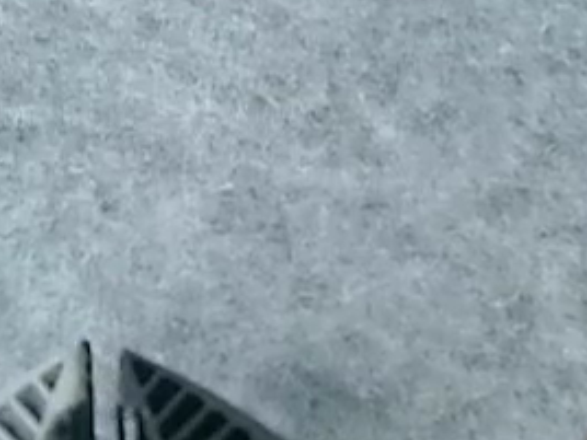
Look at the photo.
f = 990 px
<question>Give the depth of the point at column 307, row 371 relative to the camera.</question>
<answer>About 197mm</answer>
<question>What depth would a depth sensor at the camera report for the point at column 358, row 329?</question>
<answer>About 205mm</answer>
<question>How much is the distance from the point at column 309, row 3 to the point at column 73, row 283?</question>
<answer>About 93mm</answer>
